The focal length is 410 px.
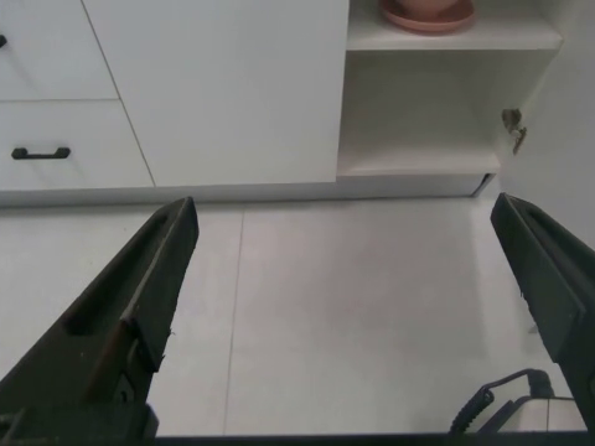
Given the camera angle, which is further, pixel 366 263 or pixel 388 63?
pixel 388 63

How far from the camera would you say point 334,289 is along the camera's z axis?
2.789 feet

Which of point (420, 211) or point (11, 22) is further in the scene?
point (420, 211)

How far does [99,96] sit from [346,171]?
0.50 metres

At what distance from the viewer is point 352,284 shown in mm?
860

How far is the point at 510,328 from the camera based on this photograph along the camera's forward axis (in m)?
0.80

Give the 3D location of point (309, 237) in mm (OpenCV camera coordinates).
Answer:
(26, 34, 937)

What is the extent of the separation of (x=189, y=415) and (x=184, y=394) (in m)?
0.04

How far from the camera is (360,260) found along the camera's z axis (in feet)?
2.95

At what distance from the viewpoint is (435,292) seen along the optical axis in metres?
0.85

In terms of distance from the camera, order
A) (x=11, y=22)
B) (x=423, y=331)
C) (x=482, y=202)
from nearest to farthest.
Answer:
1. (x=11, y=22)
2. (x=423, y=331)
3. (x=482, y=202)

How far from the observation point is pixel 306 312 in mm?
815

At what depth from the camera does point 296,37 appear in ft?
2.15

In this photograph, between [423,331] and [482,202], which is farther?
[482,202]

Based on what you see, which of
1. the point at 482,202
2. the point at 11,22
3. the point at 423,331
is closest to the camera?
the point at 11,22

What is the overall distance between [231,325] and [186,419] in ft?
0.60

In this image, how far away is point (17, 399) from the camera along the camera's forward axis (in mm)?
67

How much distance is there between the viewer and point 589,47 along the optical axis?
0.63m

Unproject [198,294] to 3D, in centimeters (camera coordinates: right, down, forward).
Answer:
(-20.4, 14.7, 84.2)

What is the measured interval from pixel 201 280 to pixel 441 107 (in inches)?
29.01

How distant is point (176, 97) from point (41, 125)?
0.26 metres

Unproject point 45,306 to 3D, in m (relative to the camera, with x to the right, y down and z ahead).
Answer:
(-0.504, 0.168, 0.822)

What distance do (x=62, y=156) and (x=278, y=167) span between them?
0.42m
